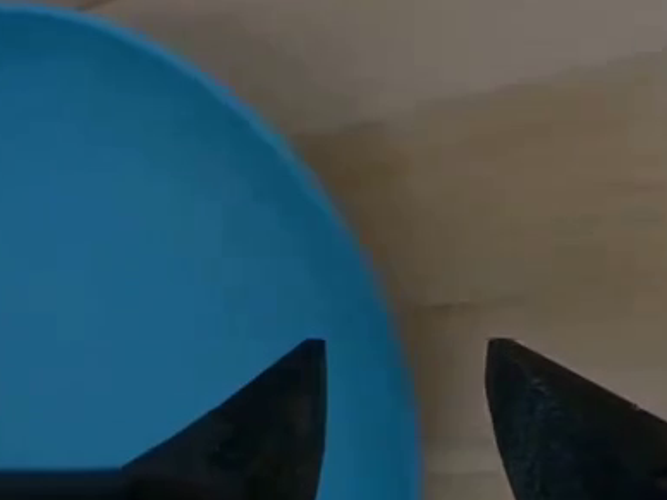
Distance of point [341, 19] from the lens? 129 millimetres
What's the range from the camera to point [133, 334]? 155 millimetres
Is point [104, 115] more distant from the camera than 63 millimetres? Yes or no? yes
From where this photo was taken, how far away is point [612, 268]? 121 millimetres
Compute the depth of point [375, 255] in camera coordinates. 139 millimetres
